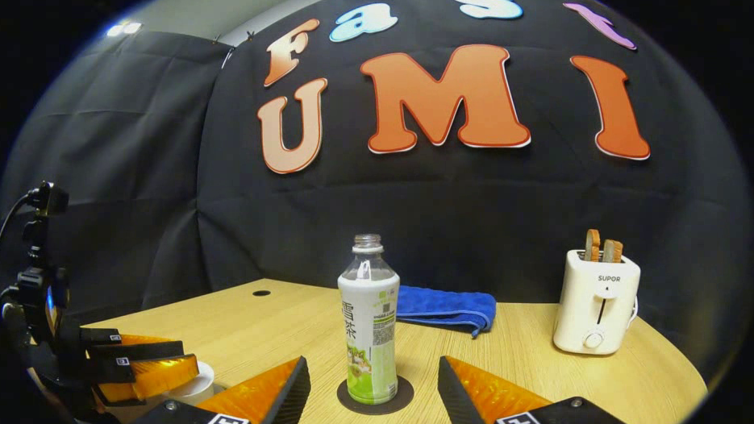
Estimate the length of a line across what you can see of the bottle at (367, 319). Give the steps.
Physical size ≈ 4.6 cm
Endpoints: (343, 319), (395, 319)
Apparent size = 395 - 343 = 52 px
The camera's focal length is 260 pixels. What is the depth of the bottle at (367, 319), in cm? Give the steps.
Depth = focal length * physical size / apparent size = 260 * 4.6 / 52 = 23.0 cm
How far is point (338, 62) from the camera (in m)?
0.539
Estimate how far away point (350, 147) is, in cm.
57.0
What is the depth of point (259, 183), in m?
0.708
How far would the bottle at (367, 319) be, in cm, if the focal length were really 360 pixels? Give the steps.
Depth = focal length * physical size / apparent size = 360 * 4.6 / 52 = 31.8 cm
